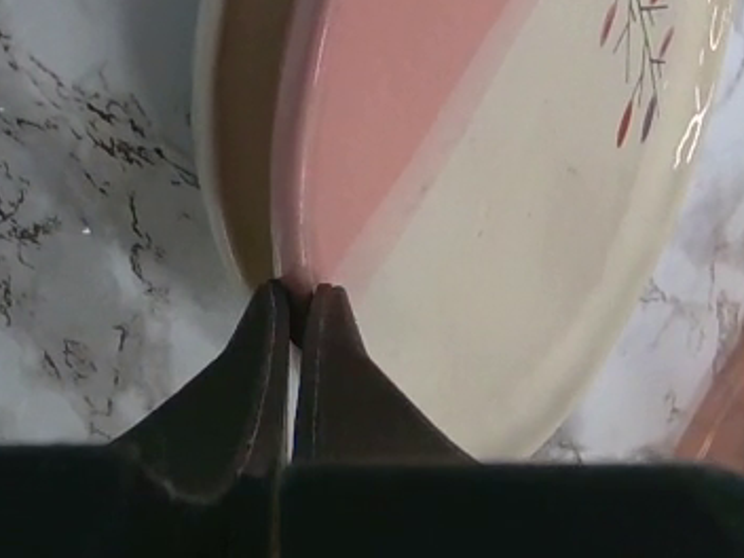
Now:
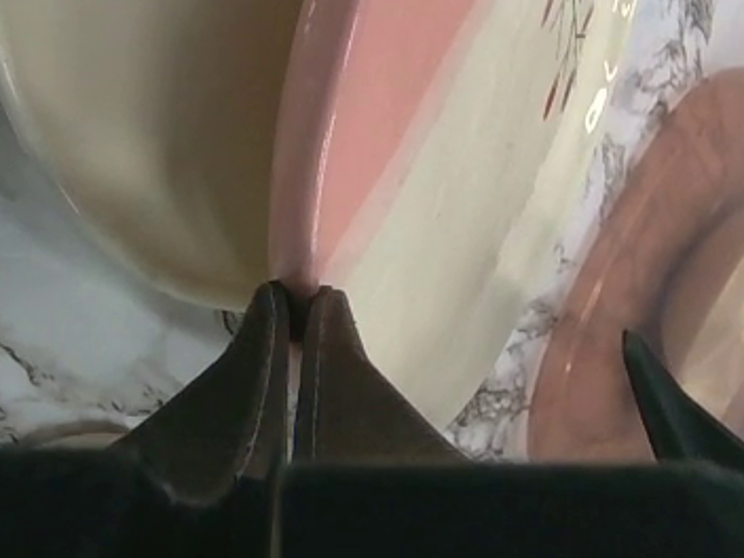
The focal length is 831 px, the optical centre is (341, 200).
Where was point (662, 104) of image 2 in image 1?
out of view
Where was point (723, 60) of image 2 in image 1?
out of view
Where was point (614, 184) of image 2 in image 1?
[727, 339]
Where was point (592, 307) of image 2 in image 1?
[703, 459]
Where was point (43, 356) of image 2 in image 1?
hidden
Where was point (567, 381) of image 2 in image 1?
hidden
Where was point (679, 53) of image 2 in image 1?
out of view
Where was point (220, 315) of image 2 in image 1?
hidden
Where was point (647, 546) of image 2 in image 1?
on the gripper
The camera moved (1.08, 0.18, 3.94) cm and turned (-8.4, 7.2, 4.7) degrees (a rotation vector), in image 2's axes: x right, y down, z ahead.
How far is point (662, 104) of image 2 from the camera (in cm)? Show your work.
Same point in image 1: out of view, so can't triangulate
Estimated depth ≈ 43.8 cm
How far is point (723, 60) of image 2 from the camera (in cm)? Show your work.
Same point in image 1: out of view, so can't triangulate
Estimated depth ≈ 47.9 cm
